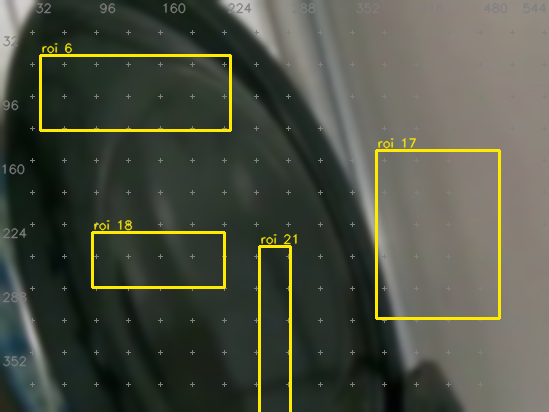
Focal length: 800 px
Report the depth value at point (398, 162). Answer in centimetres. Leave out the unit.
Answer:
45.5
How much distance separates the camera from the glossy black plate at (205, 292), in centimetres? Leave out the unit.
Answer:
19.5
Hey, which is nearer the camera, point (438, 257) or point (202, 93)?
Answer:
point (202, 93)
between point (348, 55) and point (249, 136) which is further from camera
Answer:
point (348, 55)
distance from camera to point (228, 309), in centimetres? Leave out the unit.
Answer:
19.0
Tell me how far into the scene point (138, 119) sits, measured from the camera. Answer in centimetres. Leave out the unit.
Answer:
20.0
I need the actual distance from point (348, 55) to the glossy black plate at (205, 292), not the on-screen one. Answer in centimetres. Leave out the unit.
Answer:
30.3
